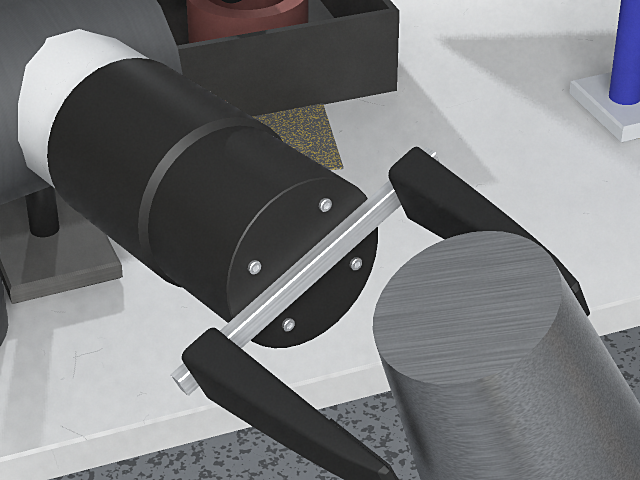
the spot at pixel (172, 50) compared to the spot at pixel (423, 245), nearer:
the spot at pixel (172, 50)
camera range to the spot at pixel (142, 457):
1.92 m
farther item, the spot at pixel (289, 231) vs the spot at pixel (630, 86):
the spot at pixel (630, 86)
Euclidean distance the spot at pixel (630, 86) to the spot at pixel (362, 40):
0.22 m
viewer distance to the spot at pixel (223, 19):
1.29 m
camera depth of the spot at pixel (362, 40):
1.25 m
